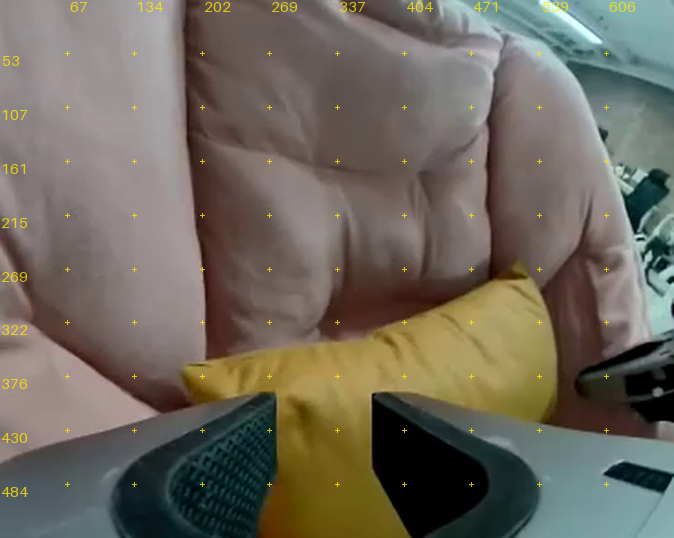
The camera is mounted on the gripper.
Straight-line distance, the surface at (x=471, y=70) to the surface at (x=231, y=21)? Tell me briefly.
Approximately 23.8cm.
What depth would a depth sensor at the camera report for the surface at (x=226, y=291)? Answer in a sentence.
It's roughly 19.4cm from the lens.
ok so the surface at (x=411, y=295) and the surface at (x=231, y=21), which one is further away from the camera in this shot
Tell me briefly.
Looks like the surface at (x=411, y=295).
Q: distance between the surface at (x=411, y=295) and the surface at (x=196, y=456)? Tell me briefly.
27.9cm
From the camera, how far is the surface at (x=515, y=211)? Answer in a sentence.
Its depth is about 31.3cm.
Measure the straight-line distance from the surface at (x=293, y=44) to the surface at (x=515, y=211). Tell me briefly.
Around 31.1cm, point to point.
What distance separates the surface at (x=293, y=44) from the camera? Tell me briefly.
Approximately 16.3cm.
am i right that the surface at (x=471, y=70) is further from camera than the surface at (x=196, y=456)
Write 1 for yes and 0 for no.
1
